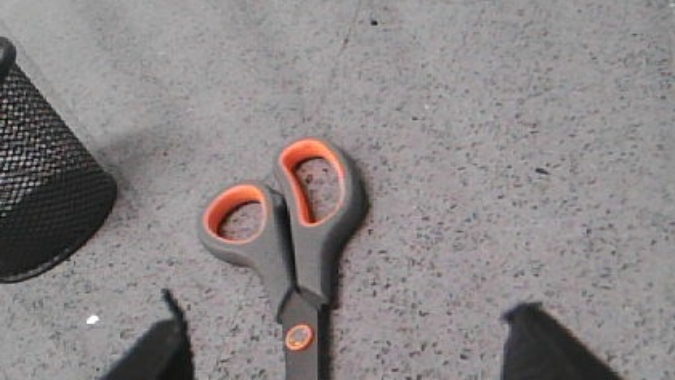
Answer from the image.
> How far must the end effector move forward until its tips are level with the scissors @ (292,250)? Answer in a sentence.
The forward offset of the scissors @ (292,250) from the gripper's fingertips along the gripper's pointing direction is 7.9 in.
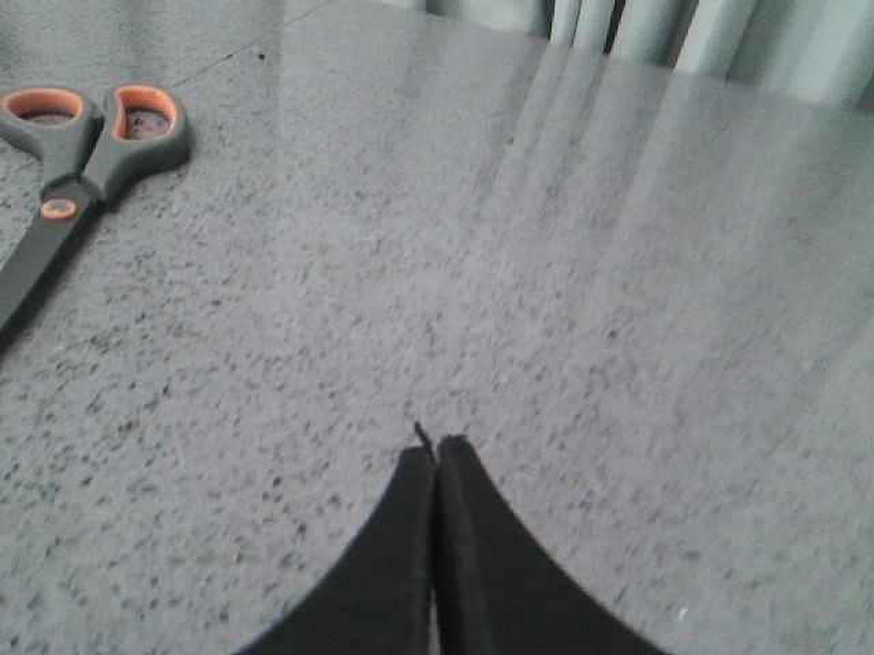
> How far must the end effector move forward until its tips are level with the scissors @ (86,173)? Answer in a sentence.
The forward offset of the scissors @ (86,173) from the gripper's fingertips along the gripper's pointing direction is 6.3 in.
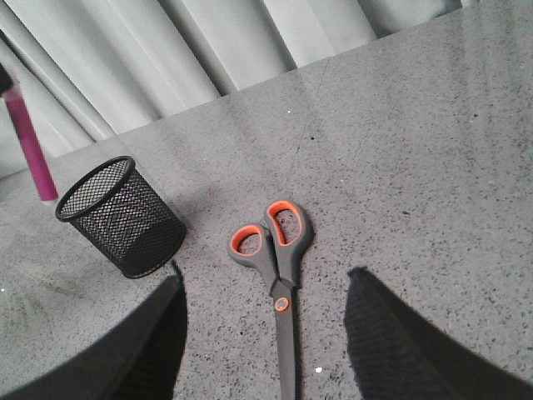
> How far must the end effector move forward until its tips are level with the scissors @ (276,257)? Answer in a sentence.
The forward offset of the scissors @ (276,257) from the gripper's fingertips along the gripper's pointing direction is 7.8 in.
